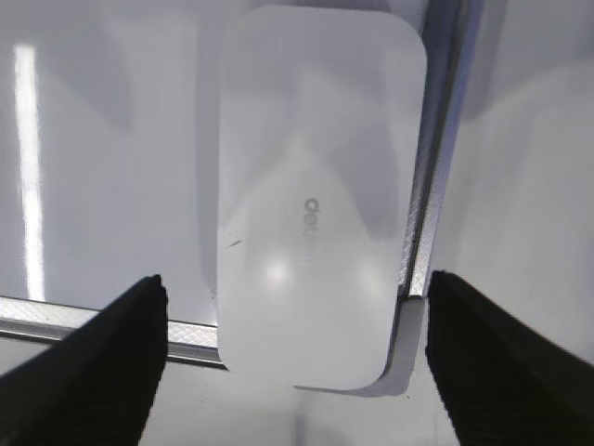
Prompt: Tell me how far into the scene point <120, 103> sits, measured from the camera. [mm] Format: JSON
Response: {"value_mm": 176}

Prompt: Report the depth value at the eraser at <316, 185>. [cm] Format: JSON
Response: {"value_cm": 14.3}

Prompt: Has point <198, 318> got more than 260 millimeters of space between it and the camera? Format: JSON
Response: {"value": false}

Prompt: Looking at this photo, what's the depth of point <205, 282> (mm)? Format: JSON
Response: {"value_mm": 194}

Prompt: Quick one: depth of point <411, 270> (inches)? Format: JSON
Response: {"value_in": 7.1}

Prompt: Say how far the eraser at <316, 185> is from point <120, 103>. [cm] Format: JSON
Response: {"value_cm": 8.7}

